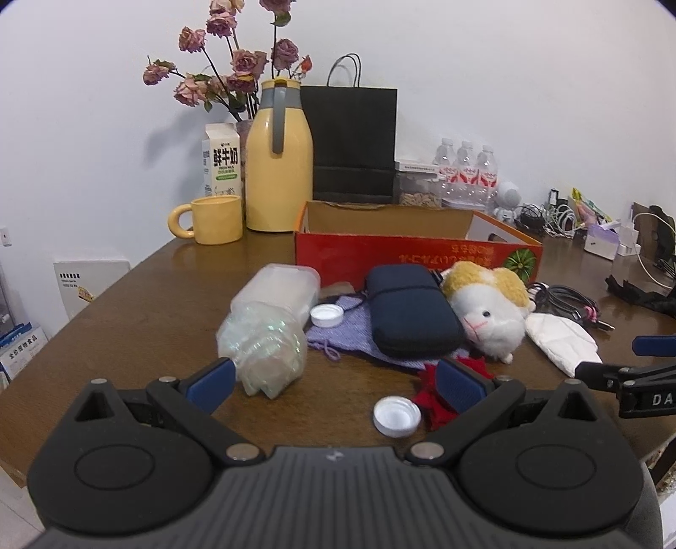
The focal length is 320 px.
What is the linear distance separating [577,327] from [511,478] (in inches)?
12.66

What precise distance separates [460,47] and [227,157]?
0.706 m

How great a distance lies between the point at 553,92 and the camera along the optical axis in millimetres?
685

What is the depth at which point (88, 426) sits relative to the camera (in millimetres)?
53

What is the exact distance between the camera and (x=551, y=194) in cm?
80.3

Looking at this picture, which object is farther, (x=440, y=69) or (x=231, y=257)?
(x=440, y=69)

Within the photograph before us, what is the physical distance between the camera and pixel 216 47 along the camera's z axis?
64.7 cm

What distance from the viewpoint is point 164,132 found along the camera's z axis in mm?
739

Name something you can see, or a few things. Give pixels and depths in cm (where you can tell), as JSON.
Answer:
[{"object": "white bottle cap", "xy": [397, 416], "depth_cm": 18.4}, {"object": "brown worktop", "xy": [140, 304], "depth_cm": 32.1}, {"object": "navy zip case", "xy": [412, 317], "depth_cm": 24.2}, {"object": "crumpled clear plastic bottle", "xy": [264, 346]}]

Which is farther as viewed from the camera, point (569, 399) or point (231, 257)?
point (231, 257)

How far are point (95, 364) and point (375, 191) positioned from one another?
0.654m

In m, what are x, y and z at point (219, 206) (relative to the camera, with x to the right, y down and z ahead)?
(-0.202, -0.132, 0.510)

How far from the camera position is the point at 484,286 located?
0.269 m

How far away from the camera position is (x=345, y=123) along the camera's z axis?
66.4 centimetres

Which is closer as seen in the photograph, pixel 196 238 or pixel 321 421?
pixel 321 421

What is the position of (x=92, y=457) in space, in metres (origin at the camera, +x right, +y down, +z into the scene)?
(-0.052, 0.037, 0.044)

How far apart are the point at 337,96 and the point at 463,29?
46.3cm

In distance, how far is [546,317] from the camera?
294 mm
